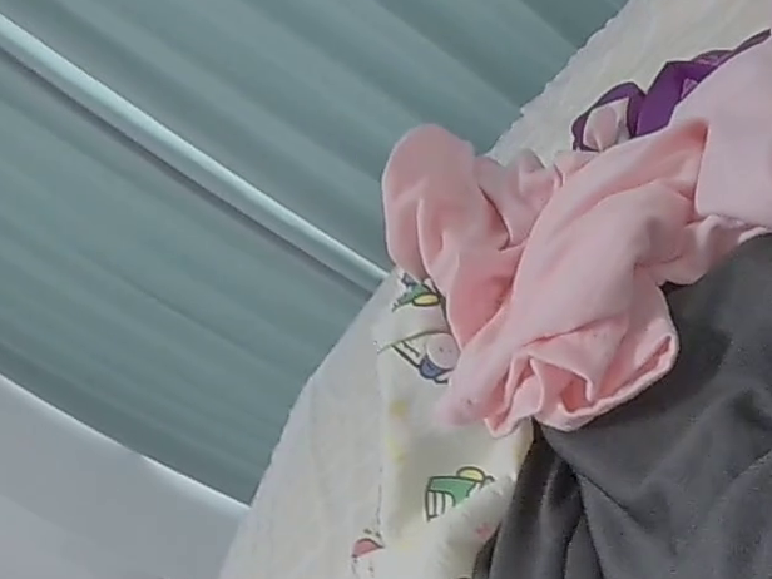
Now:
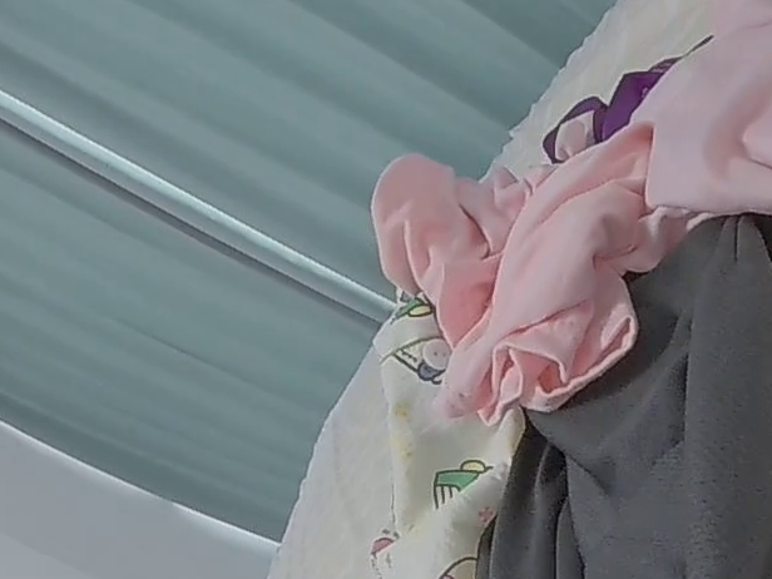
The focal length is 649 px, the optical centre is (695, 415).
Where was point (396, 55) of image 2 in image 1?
[410, 19]
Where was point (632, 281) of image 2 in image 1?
[670, 293]
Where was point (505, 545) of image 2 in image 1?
[506, 571]
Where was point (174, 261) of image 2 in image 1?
[163, 209]
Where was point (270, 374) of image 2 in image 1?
[251, 333]
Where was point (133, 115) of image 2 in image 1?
[134, 57]
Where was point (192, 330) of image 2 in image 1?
[175, 281]
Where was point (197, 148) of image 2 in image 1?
[197, 96]
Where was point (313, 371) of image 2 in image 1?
[296, 334]
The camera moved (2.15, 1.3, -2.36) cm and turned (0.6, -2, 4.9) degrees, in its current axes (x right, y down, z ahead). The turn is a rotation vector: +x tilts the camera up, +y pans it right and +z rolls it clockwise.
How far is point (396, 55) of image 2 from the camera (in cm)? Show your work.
Same point in image 1: (410, 19)
Lens distortion: too large to triangulate
Depth by eye ≈ 127.0 cm
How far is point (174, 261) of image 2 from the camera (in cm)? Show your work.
Same point in image 1: (163, 209)
Lens distortion: too large to triangulate
Depth by eye ≈ 155.9 cm
